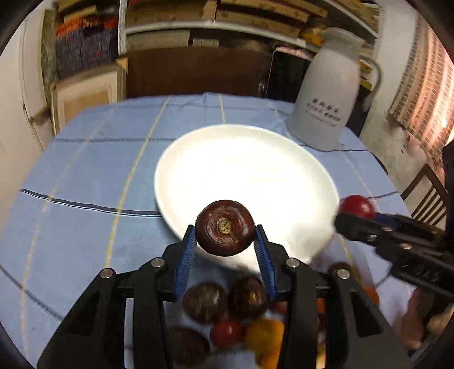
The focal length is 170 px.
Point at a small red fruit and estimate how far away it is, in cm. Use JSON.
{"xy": [357, 205], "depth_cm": 11.5}
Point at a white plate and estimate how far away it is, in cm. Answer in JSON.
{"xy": [254, 167], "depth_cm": 28.0}
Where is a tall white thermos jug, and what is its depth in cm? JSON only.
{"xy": [328, 91], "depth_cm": 27.4}
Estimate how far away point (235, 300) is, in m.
0.13
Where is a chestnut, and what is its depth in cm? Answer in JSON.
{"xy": [224, 226], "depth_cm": 11.1}
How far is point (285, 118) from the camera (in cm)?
44.7
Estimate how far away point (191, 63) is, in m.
0.82
